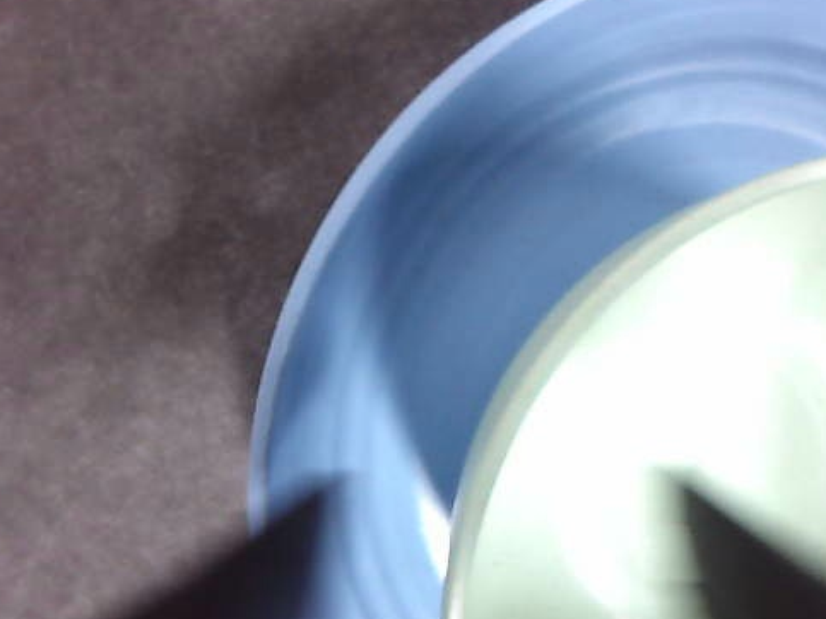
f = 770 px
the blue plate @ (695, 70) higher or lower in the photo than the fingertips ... higher
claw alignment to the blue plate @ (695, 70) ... right 0.037 meters, up 0.060 meters
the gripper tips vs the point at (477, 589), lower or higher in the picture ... higher
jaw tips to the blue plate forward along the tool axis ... 0.059 meters
